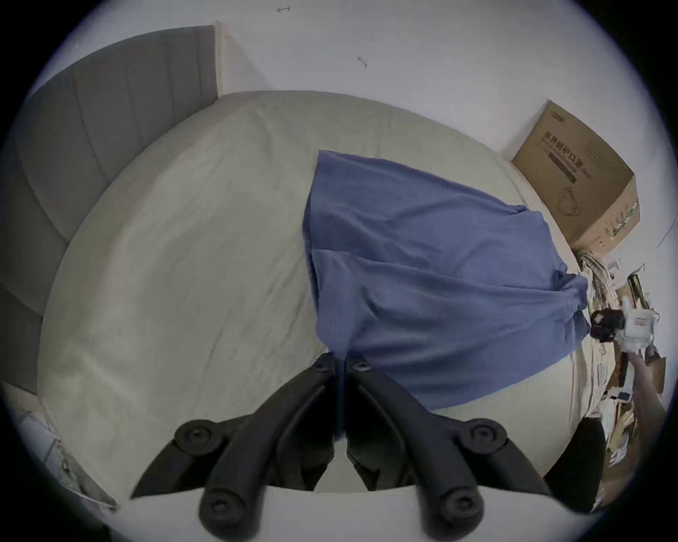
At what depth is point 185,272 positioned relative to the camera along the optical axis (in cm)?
16.6

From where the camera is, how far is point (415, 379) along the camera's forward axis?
15.7 centimetres

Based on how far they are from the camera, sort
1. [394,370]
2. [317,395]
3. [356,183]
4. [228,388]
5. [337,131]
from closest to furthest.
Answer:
1. [317,395]
2. [228,388]
3. [394,370]
4. [356,183]
5. [337,131]

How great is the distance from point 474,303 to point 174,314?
31.5cm

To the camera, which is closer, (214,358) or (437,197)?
(214,358)

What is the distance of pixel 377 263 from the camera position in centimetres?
19.5

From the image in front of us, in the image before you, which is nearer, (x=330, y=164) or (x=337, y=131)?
(x=330, y=164)

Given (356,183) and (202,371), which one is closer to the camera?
(202,371)

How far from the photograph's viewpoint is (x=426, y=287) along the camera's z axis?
0.20 m

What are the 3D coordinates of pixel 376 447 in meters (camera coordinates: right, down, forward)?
(0.015, 0.071, 0.059)

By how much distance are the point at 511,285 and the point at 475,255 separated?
78 mm

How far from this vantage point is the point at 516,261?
25.8cm

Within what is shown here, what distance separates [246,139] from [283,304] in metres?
0.34

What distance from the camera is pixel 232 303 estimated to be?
6.38 inches

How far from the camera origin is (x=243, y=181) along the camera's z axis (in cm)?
24.0

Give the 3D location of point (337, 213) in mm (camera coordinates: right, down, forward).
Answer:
(-2, -69, 228)

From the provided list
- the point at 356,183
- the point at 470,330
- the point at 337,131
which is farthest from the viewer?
the point at 337,131

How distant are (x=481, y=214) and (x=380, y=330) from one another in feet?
0.97

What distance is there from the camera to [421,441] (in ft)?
0.14

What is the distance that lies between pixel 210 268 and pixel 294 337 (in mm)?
109

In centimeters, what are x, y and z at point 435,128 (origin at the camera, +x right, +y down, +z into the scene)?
(36.0, -53.5, 56.7)

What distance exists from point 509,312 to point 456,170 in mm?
344

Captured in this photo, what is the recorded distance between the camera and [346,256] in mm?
199
